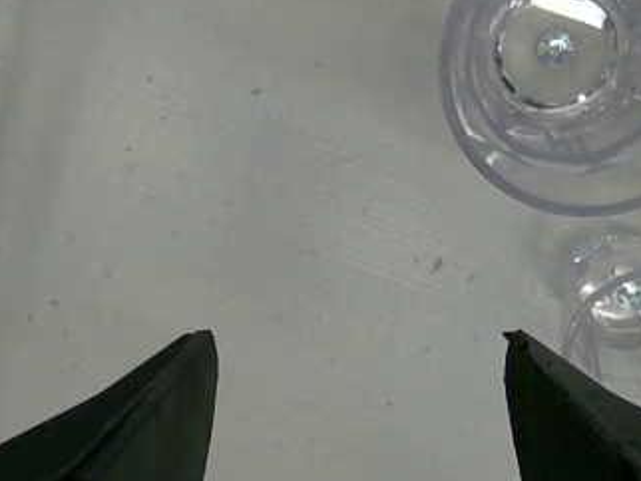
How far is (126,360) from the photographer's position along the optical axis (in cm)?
35.3

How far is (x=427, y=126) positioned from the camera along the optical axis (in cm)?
30.2

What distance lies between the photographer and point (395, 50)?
0.30 m

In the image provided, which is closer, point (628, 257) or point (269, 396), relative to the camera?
point (628, 257)

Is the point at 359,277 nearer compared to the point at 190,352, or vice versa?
the point at 190,352

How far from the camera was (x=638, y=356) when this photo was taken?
31.5cm

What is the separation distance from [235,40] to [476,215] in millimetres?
116

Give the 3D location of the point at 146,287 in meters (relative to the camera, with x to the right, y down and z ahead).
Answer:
(-0.075, 0.020, 0.342)

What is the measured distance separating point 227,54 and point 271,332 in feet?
0.39

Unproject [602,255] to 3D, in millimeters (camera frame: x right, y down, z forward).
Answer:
(112, 6, 305)

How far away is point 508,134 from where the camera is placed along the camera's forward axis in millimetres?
296

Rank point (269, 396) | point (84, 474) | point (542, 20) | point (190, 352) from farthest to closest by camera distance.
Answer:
point (269, 396), point (542, 20), point (190, 352), point (84, 474)

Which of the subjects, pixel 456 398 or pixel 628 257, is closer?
pixel 628 257

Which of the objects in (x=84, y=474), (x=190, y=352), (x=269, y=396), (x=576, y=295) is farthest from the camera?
(x=269, y=396)

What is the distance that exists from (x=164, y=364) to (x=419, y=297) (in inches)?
8.18

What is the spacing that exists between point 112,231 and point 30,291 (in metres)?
0.05

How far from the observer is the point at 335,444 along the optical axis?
1.146ft

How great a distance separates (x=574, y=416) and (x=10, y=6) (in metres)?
0.29

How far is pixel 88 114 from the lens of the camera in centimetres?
32.3

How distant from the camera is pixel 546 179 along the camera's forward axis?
11.77 inches

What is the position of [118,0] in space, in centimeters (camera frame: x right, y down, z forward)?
(-7.8, -9.3, 30.7)

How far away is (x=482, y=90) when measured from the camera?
294 millimetres

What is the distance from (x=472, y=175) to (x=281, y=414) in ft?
0.44
